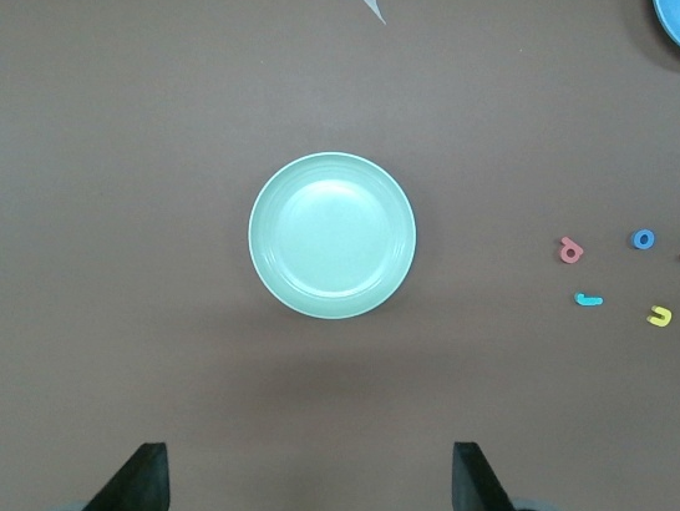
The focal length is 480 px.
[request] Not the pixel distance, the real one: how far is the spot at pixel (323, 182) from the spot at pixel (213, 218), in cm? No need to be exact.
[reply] 14 centimeters
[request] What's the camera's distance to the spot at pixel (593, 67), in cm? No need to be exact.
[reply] 57 centimeters
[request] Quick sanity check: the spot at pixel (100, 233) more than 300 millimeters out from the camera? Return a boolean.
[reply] true
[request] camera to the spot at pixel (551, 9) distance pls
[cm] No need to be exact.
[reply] 56 centimeters
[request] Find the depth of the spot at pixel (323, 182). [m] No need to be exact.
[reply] 0.58 meters
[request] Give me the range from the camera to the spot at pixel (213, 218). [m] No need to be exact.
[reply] 0.59 meters
